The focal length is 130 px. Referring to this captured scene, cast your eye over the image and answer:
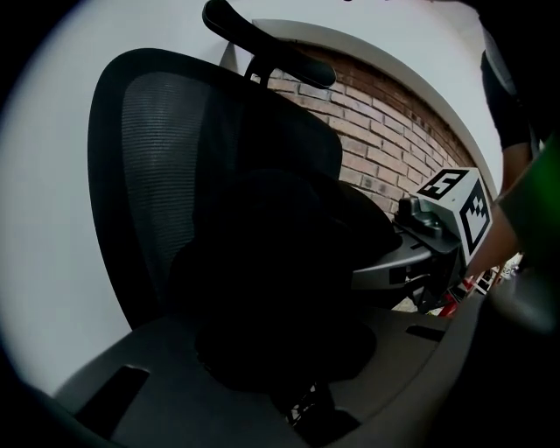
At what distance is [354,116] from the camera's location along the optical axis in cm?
38.6

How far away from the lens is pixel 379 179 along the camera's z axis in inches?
17.97

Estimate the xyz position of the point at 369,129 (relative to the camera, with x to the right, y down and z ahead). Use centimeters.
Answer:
(34.9, -37.9, 39.9)

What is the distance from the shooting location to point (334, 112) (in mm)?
383

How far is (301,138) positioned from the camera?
281 millimetres

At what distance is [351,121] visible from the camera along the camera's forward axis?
392mm

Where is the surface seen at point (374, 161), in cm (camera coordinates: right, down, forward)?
(36.9, -25.2, 43.6)

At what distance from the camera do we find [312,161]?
31.1 centimetres

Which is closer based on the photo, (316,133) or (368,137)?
(316,133)

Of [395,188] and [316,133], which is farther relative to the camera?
[395,188]

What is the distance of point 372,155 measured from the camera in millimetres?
429

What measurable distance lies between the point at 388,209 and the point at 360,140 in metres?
0.320

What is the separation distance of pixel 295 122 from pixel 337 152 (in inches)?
6.16

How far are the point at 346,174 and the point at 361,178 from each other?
67 mm

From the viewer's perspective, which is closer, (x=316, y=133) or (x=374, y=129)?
(x=316, y=133)

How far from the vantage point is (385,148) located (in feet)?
1.374

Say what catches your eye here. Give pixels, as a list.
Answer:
- black bag [280, 281]

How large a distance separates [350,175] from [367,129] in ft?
0.681
